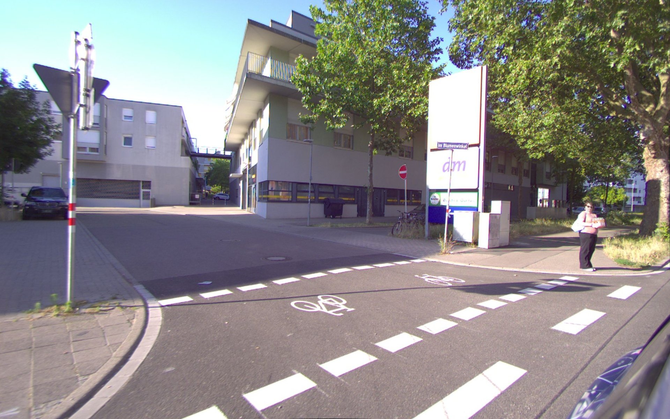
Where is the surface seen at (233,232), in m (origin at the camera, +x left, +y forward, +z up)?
(3.96, 14.09, -1.07)

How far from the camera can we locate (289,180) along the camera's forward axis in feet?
78.0

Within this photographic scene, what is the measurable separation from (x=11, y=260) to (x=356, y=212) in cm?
2196

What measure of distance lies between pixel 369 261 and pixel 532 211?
1339 inches

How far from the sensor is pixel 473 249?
10721 mm

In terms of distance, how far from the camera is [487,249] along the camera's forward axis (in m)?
10.7

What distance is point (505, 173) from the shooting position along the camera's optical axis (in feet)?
143

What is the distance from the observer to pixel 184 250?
930cm

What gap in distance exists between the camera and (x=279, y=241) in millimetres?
11857

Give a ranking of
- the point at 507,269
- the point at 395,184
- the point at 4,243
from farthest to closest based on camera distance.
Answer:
the point at 395,184, the point at 4,243, the point at 507,269

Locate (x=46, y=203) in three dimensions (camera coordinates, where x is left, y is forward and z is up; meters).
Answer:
(13.87, 16.92, 0.12)

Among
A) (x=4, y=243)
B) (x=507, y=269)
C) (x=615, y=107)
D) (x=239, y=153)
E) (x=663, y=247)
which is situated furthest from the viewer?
(x=239, y=153)

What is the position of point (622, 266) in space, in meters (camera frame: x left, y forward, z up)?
(-7.48, 8.89, -1.50)

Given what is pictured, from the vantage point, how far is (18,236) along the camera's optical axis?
11157mm

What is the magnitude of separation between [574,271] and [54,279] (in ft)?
35.1

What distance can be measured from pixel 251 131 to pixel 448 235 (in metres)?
22.0

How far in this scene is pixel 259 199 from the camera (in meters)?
26.5

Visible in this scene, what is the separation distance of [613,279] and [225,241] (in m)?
10.2

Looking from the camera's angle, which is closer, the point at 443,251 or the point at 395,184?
the point at 443,251

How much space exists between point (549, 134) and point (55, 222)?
32.6 metres

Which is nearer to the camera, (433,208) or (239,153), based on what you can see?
(433,208)

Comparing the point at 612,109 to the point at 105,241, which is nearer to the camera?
the point at 105,241

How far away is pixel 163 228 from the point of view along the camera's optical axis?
1462cm
